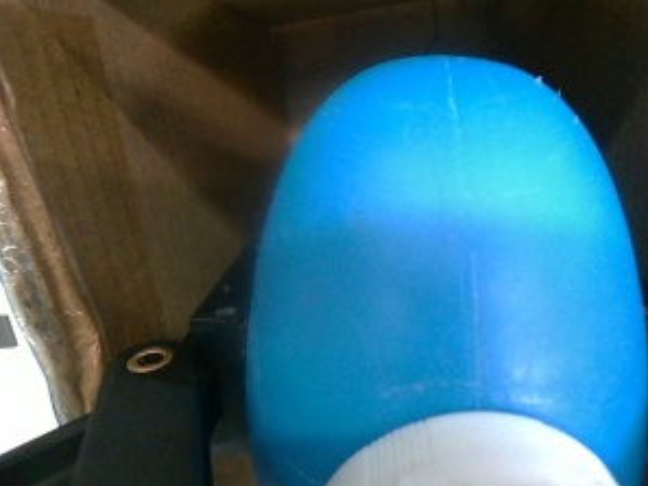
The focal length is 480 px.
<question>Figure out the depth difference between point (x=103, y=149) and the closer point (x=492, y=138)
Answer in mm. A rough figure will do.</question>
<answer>20</answer>
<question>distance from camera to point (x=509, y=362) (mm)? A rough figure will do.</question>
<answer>60</answer>
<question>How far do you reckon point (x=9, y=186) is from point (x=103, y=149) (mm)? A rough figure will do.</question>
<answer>23</answer>
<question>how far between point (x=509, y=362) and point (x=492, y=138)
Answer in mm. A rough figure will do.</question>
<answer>33</answer>
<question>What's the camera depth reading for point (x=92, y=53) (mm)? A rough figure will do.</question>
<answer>88</answer>
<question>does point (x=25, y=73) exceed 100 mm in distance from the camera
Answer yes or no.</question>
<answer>no</answer>
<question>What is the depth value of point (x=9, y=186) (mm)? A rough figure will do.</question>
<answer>69</answer>
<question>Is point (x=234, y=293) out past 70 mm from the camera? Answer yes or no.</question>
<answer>yes</answer>
